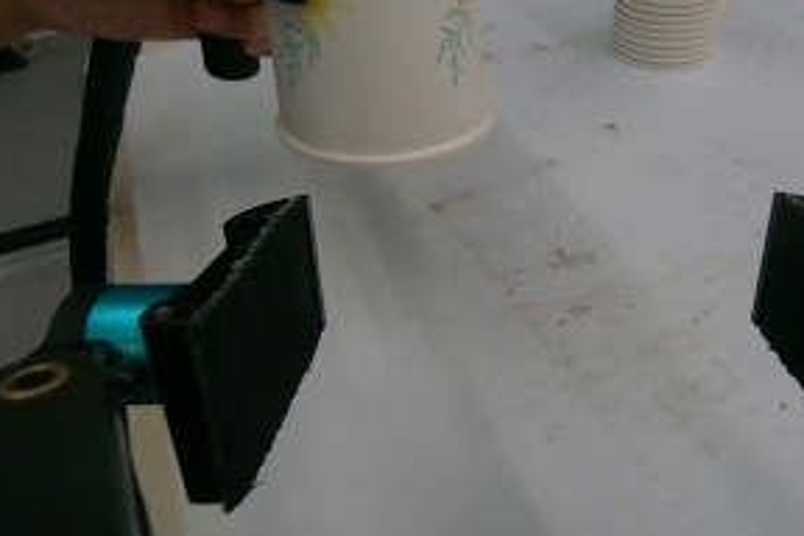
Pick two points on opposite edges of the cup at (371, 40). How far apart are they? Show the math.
Actual size ≈ 5.9 cm
Opposite edges: (272, 53), (471, 28)
Apparent size = sqrt((471 - 272)^2 + (53 - 28)^2) = 201 px
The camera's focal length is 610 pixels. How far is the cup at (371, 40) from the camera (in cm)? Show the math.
Depth = focal length * actual size / apparent size = 610 * 5.9 / 201 = 17.9 cm
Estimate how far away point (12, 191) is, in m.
1.469
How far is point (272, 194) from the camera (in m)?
0.327
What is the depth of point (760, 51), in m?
0.413
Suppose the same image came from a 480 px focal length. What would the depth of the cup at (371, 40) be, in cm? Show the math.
Depth = focal length * actual size / apparent size = 480 * 5.9 / 201 = 14.1 cm
